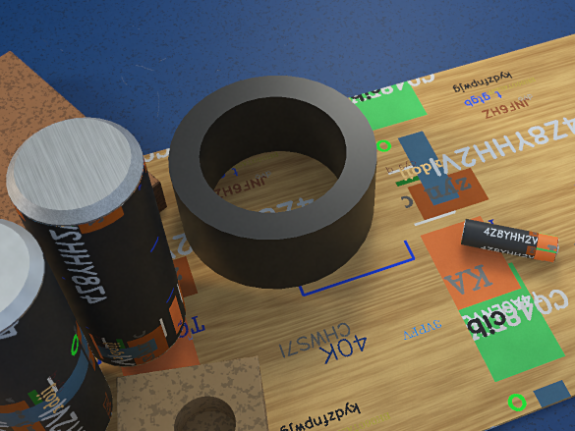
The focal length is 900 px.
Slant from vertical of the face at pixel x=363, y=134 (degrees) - 90°
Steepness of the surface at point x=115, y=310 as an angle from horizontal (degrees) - 90°
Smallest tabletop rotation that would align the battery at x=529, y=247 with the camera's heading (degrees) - 71°
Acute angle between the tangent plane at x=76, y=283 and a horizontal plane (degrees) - 90°
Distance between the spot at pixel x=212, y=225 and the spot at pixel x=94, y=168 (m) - 0.097 metres
